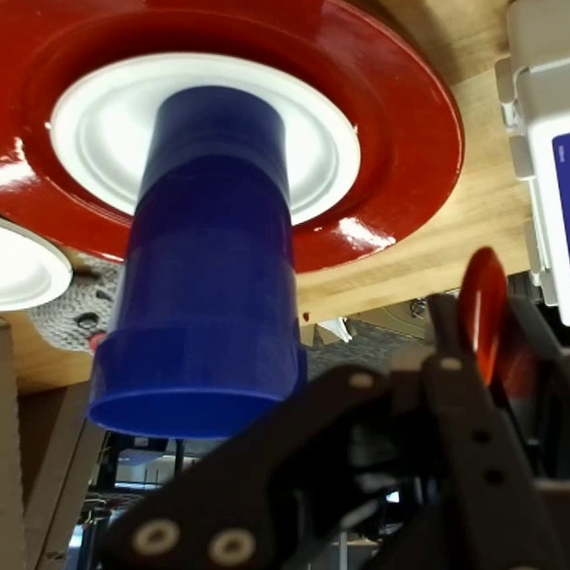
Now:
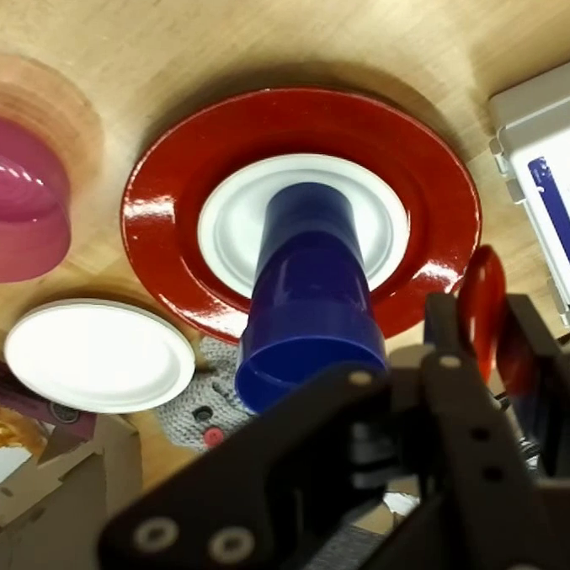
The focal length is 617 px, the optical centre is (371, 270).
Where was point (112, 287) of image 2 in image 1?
out of view
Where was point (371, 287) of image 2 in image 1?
[297, 221]
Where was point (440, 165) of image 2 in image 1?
[419, 93]
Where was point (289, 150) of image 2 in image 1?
[190, 46]
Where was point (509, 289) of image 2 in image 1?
[476, 225]
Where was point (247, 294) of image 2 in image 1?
[127, 211]
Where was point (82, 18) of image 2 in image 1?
out of view
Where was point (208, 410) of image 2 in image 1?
[93, 317]
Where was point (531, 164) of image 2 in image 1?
[558, 139]
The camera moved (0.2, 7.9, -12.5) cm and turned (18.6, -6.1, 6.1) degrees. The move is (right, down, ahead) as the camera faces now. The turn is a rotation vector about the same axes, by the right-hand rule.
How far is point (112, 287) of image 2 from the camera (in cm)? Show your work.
In image 1: out of view, so can't triangulate
Estimated depth ≈ 49.6 cm
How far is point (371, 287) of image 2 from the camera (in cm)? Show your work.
In image 1: (297, 221)
Lens distortion: small
With the camera's turn undone = (297, 221) rotated by (-18.6, 6.1, -6.1) degrees = (368, 429)
Disparity in y = 429 - 287 = 142 px
Pixels from centre = 429 - 270 = 159 px
Depth = (focal length · move down - pixels from centre · move ahead) / disparity = (617 · 7.9 - 159 · (-12.5)) / 142 = (4874.3 - (-1987.5)) / 142 = 6861.8 / 142 = 48.3 cm
